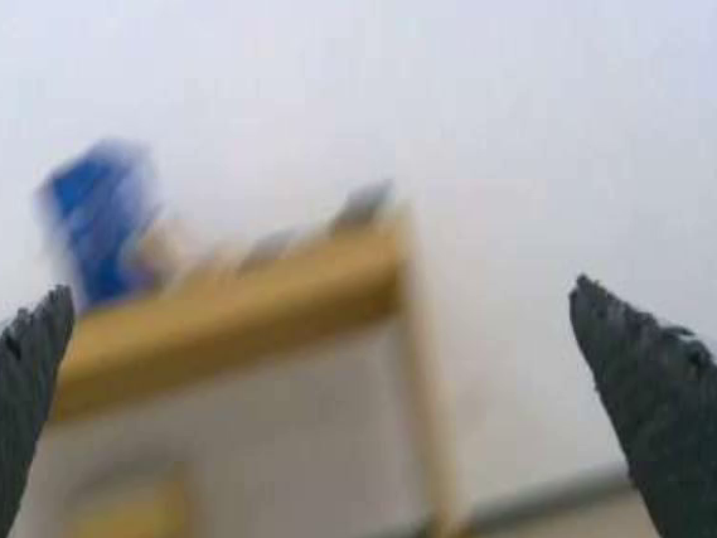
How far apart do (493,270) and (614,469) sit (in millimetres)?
620

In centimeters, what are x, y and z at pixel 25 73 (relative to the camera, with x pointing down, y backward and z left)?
(-48.9, -191.6, 110.2)

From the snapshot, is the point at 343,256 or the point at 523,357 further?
the point at 523,357

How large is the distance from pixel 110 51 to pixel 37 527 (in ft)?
4.097

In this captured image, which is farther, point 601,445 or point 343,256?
point 601,445

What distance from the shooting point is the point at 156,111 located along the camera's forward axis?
1.976 metres

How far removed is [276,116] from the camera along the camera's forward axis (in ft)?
6.613

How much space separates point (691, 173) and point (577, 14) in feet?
1.736

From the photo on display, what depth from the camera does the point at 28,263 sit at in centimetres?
194.9

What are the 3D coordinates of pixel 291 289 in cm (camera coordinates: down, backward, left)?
(4.0, -158.1, 17.9)

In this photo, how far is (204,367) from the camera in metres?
1.908

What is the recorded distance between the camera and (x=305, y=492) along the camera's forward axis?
2.021m

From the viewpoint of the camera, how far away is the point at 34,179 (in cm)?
193.3

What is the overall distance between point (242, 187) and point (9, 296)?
2.755ft

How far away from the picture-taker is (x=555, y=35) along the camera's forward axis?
209.2 cm

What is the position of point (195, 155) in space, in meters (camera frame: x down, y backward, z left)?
(-0.283, -1.999, 0.545)

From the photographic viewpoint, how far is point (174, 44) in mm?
1964

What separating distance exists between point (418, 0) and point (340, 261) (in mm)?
816

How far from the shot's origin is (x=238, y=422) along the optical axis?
2011 millimetres

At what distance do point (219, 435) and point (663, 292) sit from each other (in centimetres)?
148.8
